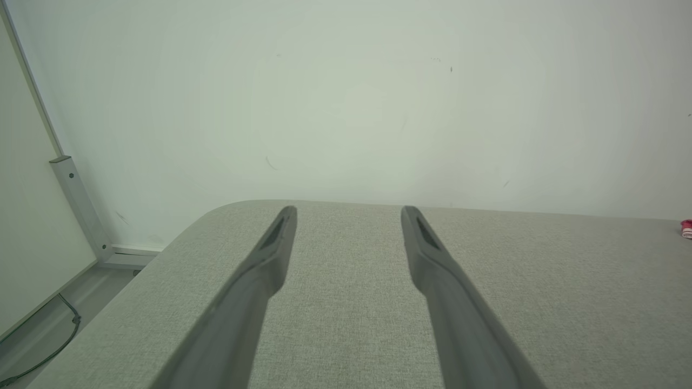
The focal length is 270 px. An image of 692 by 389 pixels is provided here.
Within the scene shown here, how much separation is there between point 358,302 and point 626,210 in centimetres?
78.8

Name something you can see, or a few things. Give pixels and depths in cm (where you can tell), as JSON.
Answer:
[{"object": "floor", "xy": [92, 292], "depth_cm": 68.6}, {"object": "dark cable", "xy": [77, 319]}, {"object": "pale wall", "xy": [346, 97], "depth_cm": 55.1}, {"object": "grey metal post", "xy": [75, 205], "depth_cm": 60.3}]

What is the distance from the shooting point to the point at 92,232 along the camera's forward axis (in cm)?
65.1

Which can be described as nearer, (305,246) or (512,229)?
(305,246)

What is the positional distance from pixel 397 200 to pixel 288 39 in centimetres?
41.8

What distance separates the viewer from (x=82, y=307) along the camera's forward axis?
2.112 ft

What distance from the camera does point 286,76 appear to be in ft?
1.77

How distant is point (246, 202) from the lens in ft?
1.66

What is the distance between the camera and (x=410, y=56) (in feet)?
1.69

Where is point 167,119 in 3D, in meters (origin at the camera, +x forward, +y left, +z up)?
(0.587, 0.399, 0.149)

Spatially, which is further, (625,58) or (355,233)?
(625,58)

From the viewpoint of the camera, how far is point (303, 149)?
60.0 cm

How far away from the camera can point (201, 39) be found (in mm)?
519

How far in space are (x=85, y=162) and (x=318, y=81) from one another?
2.073 ft

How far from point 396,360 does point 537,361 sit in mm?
120

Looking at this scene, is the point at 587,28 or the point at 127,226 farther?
the point at 127,226

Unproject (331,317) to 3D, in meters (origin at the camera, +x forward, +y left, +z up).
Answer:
(0.250, 0.012, -0.127)

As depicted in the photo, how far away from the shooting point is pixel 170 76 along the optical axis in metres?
0.55
